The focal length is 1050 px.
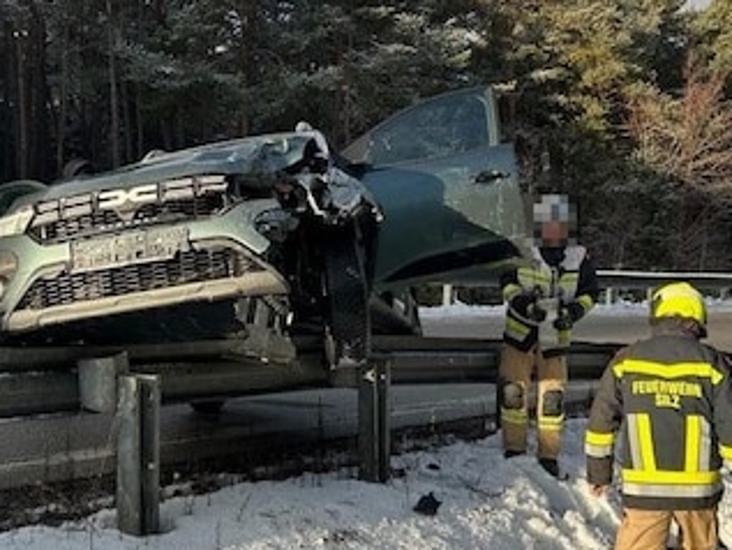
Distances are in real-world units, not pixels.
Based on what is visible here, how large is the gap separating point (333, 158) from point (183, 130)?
28.1 m

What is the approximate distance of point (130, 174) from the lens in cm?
476

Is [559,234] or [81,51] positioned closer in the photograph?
[559,234]

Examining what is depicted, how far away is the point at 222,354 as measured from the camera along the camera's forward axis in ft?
17.8

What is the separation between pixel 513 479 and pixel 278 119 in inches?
928

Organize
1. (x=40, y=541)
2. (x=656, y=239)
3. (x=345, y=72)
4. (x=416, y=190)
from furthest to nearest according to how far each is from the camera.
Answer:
(x=656, y=239), (x=345, y=72), (x=416, y=190), (x=40, y=541)

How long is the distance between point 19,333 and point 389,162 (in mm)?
2624

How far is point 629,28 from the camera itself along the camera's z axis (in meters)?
34.2

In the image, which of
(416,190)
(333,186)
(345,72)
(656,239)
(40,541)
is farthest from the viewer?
(656,239)

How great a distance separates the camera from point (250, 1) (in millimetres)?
28795

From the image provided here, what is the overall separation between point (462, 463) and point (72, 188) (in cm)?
274

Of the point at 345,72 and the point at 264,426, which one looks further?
the point at 345,72

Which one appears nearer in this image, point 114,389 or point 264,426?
point 114,389

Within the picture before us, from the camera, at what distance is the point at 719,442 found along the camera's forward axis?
405 cm

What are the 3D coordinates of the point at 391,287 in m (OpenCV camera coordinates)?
(0.15, 0.08, 6.34)

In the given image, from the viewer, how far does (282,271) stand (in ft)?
15.1

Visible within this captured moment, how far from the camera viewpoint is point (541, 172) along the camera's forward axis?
34.9m

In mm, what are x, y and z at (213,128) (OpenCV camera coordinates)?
(-4377, -4199, 30195)

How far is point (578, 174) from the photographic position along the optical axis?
3558 centimetres

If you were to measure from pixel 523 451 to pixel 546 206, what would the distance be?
1.57 m

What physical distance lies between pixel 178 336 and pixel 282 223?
101 centimetres

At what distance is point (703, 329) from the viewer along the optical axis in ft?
13.4

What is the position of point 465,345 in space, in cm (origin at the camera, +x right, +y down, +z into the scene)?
(64, 46, 687)
